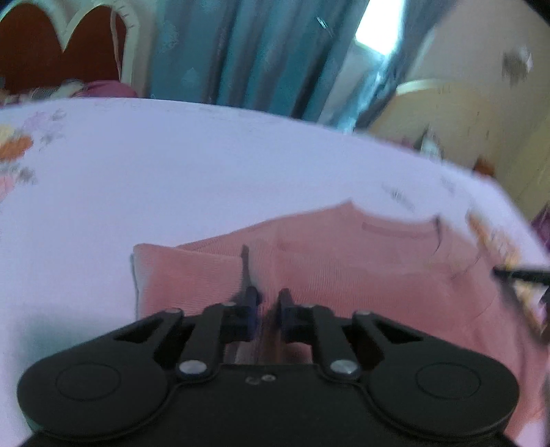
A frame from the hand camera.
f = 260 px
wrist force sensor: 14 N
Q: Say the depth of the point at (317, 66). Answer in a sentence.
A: It's about 0.980 metres away.
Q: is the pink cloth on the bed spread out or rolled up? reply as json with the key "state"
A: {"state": "spread out"}
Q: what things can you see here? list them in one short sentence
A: there's a pink piece of fabric, a bed with a white sheet, bluish curtains, part of a headboard and a black gripper.
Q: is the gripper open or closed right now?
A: closed or nearly closed
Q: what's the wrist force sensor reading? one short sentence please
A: the wrist force sensor reads 14 N.
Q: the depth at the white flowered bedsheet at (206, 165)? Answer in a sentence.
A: Its depth is about 0.243 metres.
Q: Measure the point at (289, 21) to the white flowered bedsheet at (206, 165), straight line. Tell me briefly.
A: Close to 1.036 metres.
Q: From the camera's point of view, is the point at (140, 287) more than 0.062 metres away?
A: Yes.
